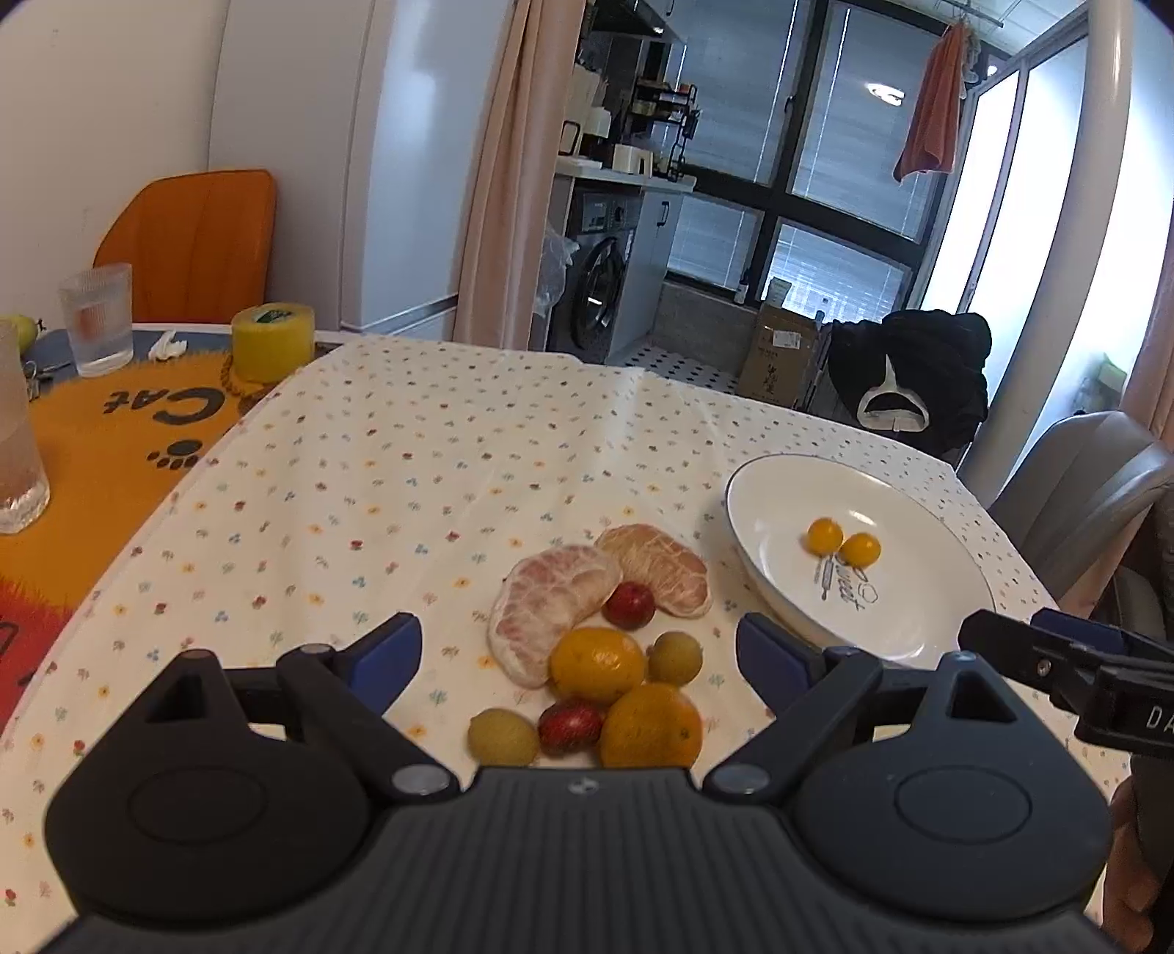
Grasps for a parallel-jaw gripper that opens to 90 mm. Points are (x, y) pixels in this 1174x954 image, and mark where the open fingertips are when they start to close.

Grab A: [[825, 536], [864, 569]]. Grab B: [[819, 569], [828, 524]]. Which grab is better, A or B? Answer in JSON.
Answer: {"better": "B", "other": "finger_hits_object"}

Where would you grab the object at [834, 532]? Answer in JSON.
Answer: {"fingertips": [[798, 521], [880, 581]]}

